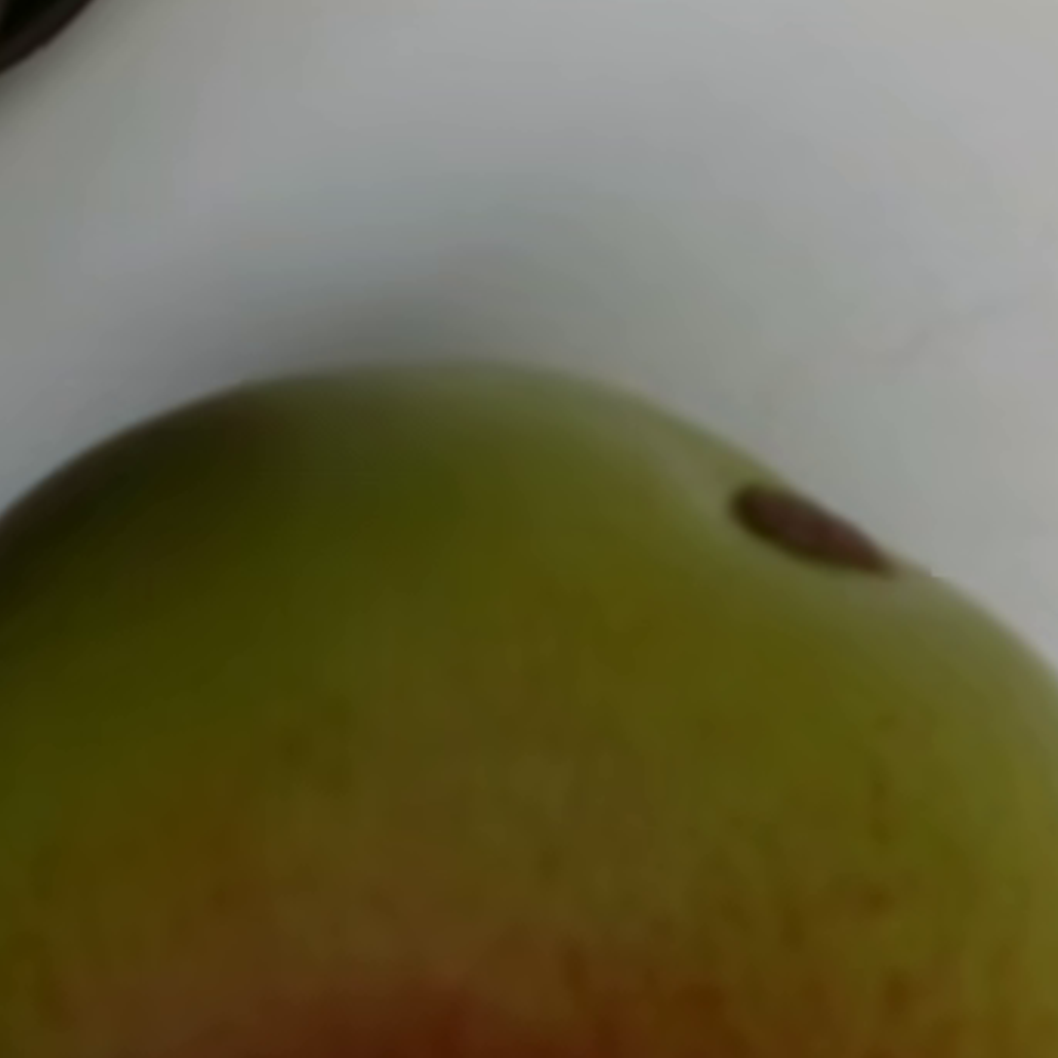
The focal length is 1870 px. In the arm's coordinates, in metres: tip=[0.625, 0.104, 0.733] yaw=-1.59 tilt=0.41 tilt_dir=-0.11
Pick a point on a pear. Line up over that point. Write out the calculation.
Pear: pixel (482, 837)
Where the gripper would land: (510, 995)
Error right in the image ≈ -0.004 m
Error up in the image ≈ 0.018 m
Image right, in the arm's axes = (cos(yaw), sin(yaw)) = (cos(-1.59), sin(-1.59)) = (-0.019, -1.000)
Image up, in the arm's axes = (-sin(yaw), cos(yaw)) = (1.000, -0.019)
Move = error right × image right + error up × image up = -0.004 × (-0.019, -1.000) + 0.018 × (1.000, -0.019) = (0.018, 0.004) m
Goal = tip + move = (0.625, 0.104) + (0.018, 0.004) = (0.643, 0.108) m
Distance to move = √(0.018² + 0.004²) = 0.018 m
Lined up already (within 0.02 m)? 0.018 < 0.02, so yes
